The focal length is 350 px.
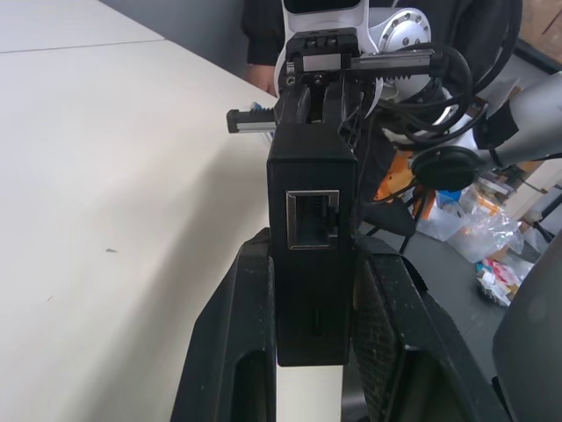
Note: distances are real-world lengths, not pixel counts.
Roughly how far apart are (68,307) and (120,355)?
38 mm

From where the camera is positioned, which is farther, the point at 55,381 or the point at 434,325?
the point at 55,381

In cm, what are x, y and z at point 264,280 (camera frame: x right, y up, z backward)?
(-0.3, -1.4, -7.2)

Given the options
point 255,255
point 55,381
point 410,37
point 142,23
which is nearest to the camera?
point 255,255

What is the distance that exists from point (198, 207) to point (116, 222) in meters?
0.068

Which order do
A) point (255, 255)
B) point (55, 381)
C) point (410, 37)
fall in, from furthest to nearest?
point (410, 37)
point (55, 381)
point (255, 255)

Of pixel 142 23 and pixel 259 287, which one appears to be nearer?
pixel 259 287

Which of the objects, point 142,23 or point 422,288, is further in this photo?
point 142,23

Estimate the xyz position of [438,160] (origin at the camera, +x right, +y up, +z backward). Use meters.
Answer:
(0.143, 0.047, -0.313)

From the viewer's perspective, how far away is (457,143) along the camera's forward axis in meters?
0.322

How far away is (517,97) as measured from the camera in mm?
308

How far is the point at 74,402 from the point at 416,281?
15.4cm

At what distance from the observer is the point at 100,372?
0.523 feet

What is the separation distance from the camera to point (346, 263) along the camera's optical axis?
0.083 meters

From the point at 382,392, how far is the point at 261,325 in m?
0.027

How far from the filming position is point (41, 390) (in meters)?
0.144

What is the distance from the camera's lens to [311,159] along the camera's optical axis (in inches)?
3.10

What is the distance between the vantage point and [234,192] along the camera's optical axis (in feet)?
1.055

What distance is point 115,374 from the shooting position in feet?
0.530

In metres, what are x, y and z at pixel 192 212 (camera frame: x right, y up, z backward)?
(-0.070, 0.000, -0.275)

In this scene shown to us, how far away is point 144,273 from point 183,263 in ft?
0.088

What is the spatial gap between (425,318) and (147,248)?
7.87 inches

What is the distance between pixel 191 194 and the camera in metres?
0.291
